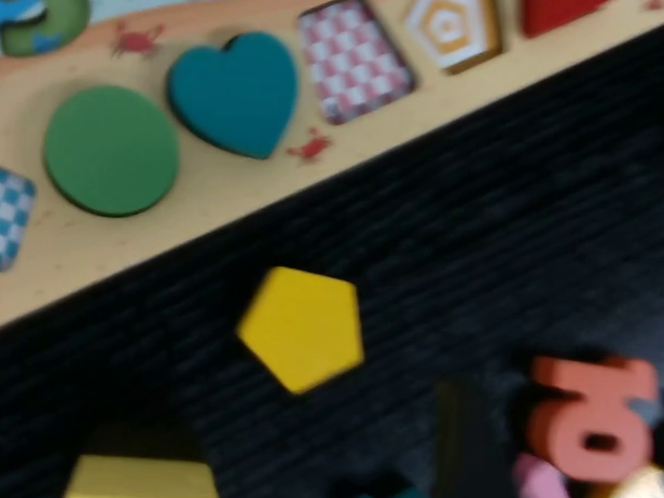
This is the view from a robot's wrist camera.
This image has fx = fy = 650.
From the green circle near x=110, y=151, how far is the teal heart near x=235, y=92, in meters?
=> around 0.038 m
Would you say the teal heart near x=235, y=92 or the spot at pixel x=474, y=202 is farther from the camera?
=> the spot at pixel x=474, y=202
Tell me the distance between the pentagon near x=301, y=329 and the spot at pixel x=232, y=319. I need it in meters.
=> around 0.022 m
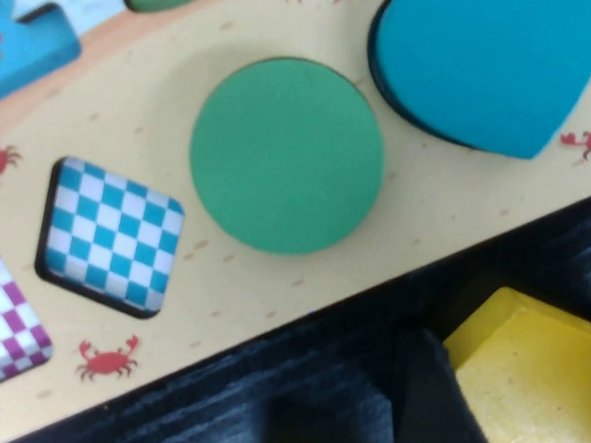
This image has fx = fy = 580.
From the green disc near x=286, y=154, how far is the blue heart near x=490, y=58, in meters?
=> around 0.037 m
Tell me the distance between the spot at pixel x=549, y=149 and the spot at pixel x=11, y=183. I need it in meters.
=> around 0.096 m
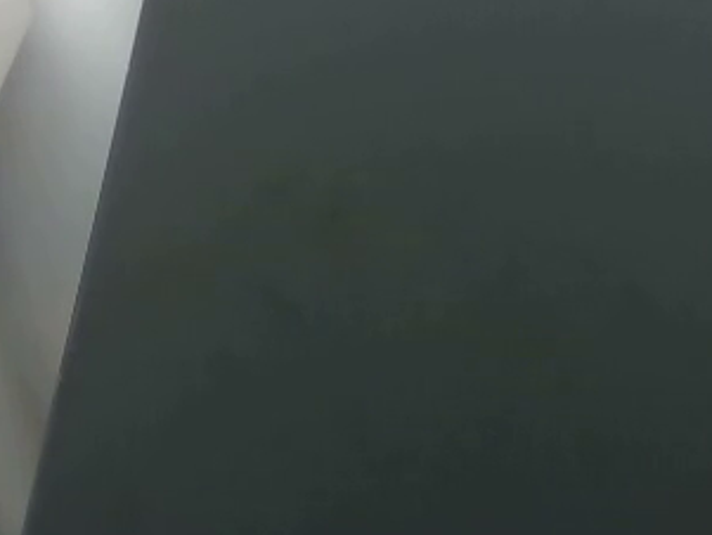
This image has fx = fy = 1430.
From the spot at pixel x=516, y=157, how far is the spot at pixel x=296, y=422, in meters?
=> around 0.144 m
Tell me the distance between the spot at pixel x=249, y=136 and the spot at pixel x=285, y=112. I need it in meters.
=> around 0.019 m
